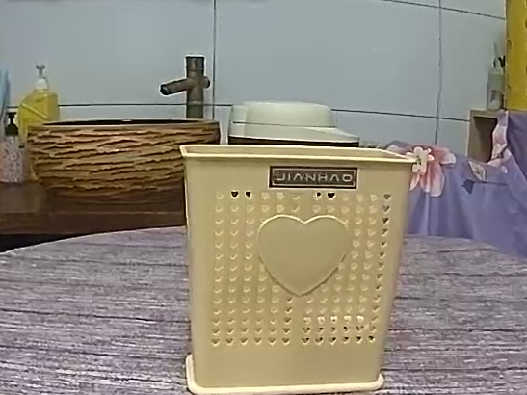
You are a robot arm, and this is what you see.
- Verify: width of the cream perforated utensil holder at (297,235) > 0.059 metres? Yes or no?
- yes
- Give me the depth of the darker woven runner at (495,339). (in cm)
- 44 centimetres
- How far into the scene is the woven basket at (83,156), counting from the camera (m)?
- 1.01 metres
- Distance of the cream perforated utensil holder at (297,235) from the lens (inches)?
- 14 inches
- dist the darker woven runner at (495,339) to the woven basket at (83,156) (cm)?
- 76 centimetres
